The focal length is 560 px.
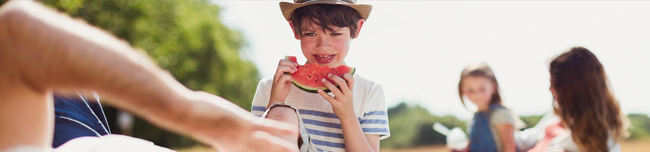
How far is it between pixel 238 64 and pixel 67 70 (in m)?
33.7

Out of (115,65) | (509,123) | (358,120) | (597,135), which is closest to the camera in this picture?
(115,65)

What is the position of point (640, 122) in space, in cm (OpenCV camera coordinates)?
(920, 136, 1622)

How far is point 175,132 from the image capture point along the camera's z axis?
1.18 metres

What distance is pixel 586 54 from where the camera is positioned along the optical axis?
3.84 m

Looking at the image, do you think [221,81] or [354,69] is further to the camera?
[221,81]

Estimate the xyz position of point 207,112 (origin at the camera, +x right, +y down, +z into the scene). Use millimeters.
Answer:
(-243, 76, 1154)

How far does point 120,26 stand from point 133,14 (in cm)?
103

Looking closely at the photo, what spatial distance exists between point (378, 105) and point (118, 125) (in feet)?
91.6

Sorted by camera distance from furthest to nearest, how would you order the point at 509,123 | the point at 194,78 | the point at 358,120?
1. the point at 194,78
2. the point at 509,123
3. the point at 358,120

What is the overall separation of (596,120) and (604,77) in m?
0.36

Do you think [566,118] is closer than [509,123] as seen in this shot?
Yes

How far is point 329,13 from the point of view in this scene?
10.9 feet

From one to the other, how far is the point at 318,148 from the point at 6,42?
2.29 meters

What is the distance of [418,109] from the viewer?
74.0ft

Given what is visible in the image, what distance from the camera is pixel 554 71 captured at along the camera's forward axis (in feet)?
13.0

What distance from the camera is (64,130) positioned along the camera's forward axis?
2.11 m

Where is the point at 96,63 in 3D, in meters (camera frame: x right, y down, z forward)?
(-0.43, -0.02, 1.04)

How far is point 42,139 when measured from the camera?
1241 millimetres

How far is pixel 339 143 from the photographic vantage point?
10.7ft

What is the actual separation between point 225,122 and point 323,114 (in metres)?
2.16

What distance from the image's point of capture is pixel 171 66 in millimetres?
23953

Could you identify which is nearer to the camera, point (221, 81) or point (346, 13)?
point (346, 13)
